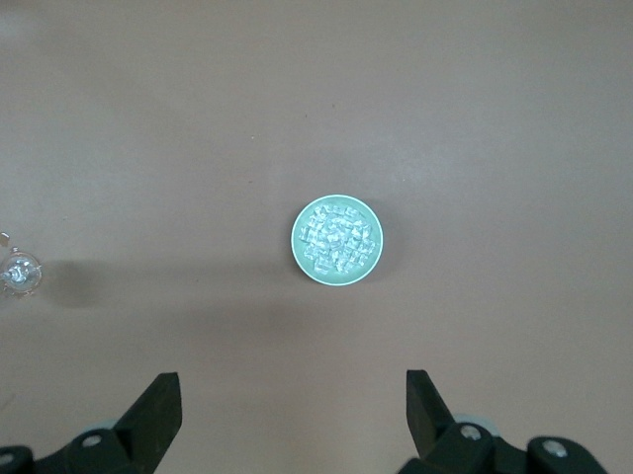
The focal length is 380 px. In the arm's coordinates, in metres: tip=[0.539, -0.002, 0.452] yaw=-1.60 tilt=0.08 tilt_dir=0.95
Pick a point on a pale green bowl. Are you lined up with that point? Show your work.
Pale green bowl: at (332, 278)
Going straight down, the gripper lands at: (328, 257)
Error right in the picture: about 0.006 m
Error up in the picture: about -0.032 m
Picture right, in the arm's axes = (cos(yaw), sin(yaw)) = (cos(-1.60), sin(-1.60)) = (-0.029, -1.000)
Picture up, in the arm's axes = (-sin(yaw), cos(yaw)) = (1.000, -0.029)
Move = error right * picture right + error up * picture up = 0.006 * (-0.029, -1.000) + (-0.032) * (1.000, -0.029) = (-0.032, -0.005) m
New position = tip + move = (0.539, -0.002) + (-0.032, -0.005) = (0.507, -0.007) m
Distance to move = sqrt((-0.032)^2 + (-0.005)^2) = 0.032 m
Lined up (within 0.02 m)? 0.032 >= 0.02, so no
